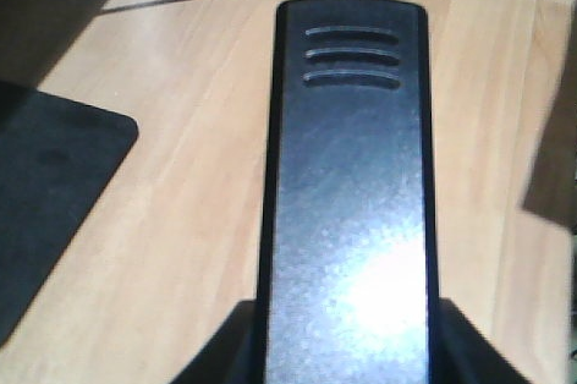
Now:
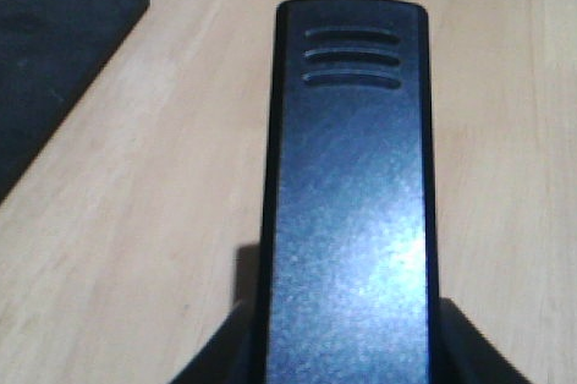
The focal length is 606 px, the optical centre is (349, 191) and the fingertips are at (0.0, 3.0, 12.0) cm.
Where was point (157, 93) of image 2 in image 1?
[138, 209]
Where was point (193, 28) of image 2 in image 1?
[167, 156]
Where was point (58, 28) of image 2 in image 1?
[77, 162]
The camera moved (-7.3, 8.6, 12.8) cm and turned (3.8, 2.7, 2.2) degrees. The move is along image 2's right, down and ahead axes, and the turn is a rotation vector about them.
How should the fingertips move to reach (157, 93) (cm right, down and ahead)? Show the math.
Match in image 1: (138, 209)
Lens distortion: small
Without the rotation = (138, 209) rotated by (-3.8, -2.7, -2.2) degrees = (106, 259)
Disparity in y = 259 - 93 = 166 px
Pixels from centre = 259 - 191 = 68 px
Depth = (focal length * move down - pixels from centre * move ahead) / disparity = (606 * 8.6 - 68 * 12.8) / 166 = (5211.6 - 870.4) / 166 = 4341.2 / 166 = 26.2 cm
Right of the camera = (x - centre x) * depth / focal length = (157 - 349) * 26.2 / 606 = -8.3 cm
Down from the camera = (y - centre y) * depth / focal length = (93 - 191) * 26.2 / 606 = -4.2 cm
Offset = (right, down, depth) - fingertips = (-8.3, -4.2, 26.2) - (0.0, 3.0, 12.0) = (-8.3, -7.2, 14.2) cm
Is that point where the fingertips would close? no
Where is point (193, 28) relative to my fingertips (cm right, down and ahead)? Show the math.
Match in image 1: (167, 156)
Lens distortion: small
Without the rotation = (167, 156) rotated by (-3.8, -2.7, -2.2) degrees = (135, 204)
Disparity in y = 204 - 28 = 176 px
Pixels from centre = 204 - 191 = 13 px
Depth = (focal length * move down - pixels from centre * move ahead) / disparity = (606 * 8.6 - 13 * 12.8) / 176 = (5211.6 - 166.4) / 176 = 5045.2 / 176 = 28.7 cm
Right of the camera = (x - centre x) * depth / focal length = (193 - 349) * 28.7 / 606 = -7.4 cm
Down from the camera = (y - centre y) * depth / focal length = (28 - 191) * 28.7 / 606 = -7.7 cm
Offset = (right, down, depth) - fingertips = (-7.4, -7.7, 28.7) - (0.0, 3.0, 12.0) = (-7.4, -10.7, 16.7) cm
Is that point where the fingertips would close? no
